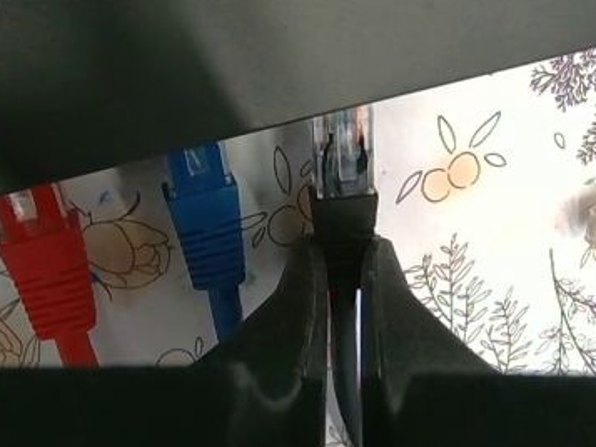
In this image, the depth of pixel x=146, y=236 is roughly 14.1 cm.
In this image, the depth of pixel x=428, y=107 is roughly 14.8 cm.
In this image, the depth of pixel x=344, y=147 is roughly 12.4 cm.
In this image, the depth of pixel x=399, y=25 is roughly 11.1 cm.
